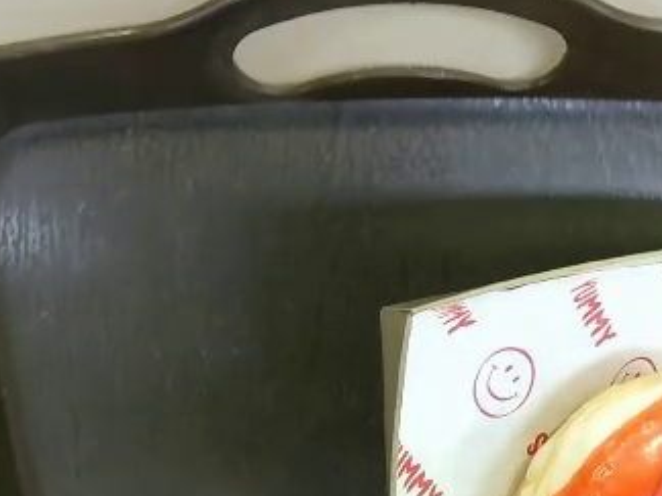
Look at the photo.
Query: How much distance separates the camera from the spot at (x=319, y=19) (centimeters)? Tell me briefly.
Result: The spot at (x=319, y=19) lies at roughly 19.7 cm from the camera.
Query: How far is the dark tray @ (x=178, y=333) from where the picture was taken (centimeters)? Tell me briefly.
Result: In this image, the depth of the dark tray @ (x=178, y=333) is roughly 21.0 cm.
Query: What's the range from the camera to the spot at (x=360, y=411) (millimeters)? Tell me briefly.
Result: The depth of the spot at (x=360, y=411) is 213 mm.
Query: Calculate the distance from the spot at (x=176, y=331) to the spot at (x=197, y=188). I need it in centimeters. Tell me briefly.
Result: The estimated distance from the spot at (x=197, y=188) to the spot at (x=176, y=331) is 4.1 cm.
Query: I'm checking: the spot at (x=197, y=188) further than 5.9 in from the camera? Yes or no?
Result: yes
